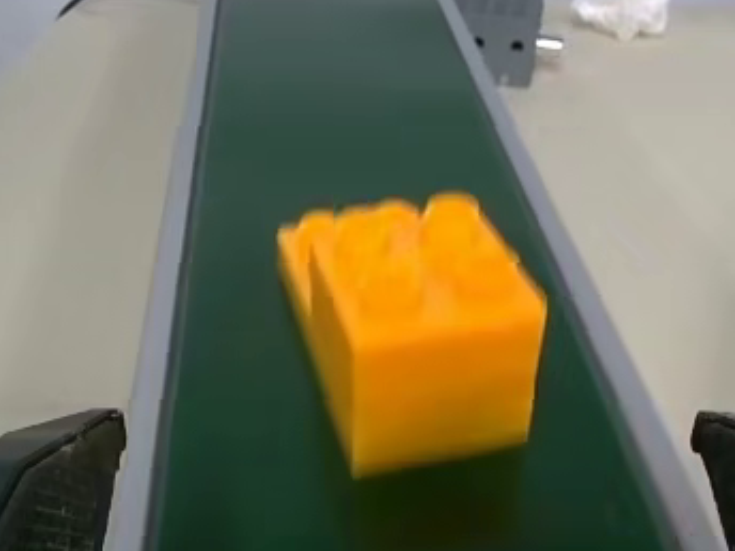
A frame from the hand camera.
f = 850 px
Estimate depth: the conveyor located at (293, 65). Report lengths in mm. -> 273 mm.
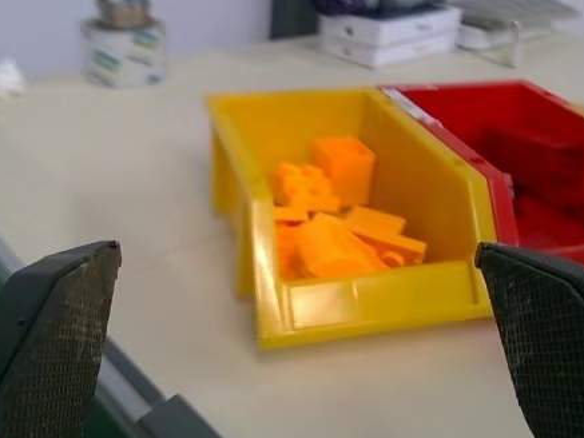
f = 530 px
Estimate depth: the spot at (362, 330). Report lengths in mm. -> 237 mm.
